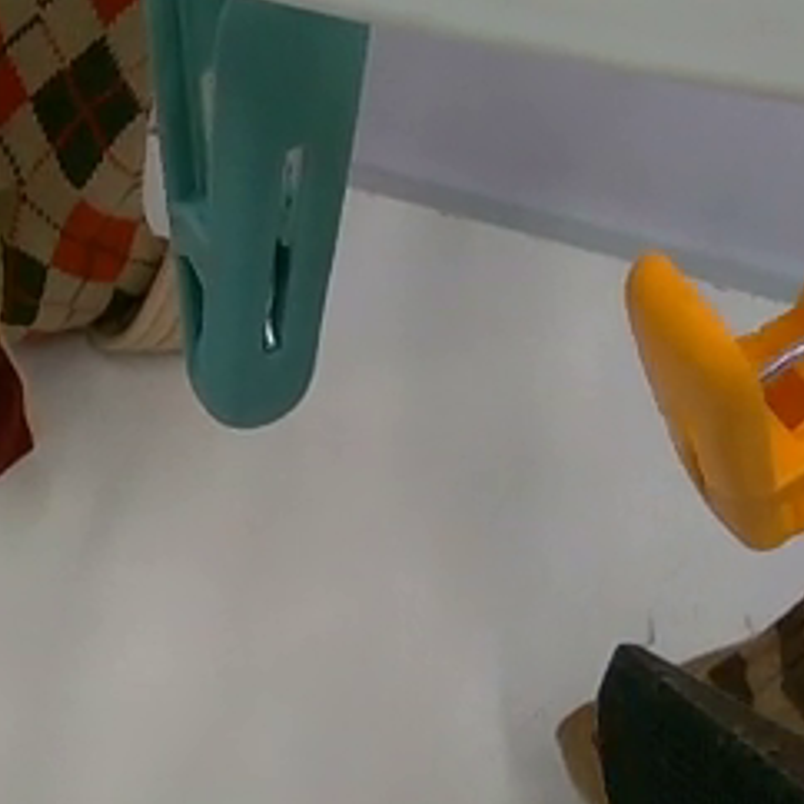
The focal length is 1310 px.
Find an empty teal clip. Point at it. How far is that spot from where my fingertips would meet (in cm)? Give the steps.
Where the fingertips would meet: at (199, 677), depth ≈ 14.9 cm
Empty teal clip: at (254, 194), depth ≈ 13.3 cm
Forward = object depth − fingertip depth = 13.3 − 14.9 = -1.6 cm
Right of the fingertips ≈ 0.6 cm
Down from the fingertips ≈ -5.1 cm
Total distance = √(forward² + right² + down²) = √((-1.6)² + 0.6² + (-5.1)²) = 5.4 cm
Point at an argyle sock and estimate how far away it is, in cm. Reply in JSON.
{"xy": [61, 91], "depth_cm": 38.8}
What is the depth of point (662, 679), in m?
0.13
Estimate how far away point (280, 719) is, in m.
0.45
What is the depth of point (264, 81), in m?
0.12
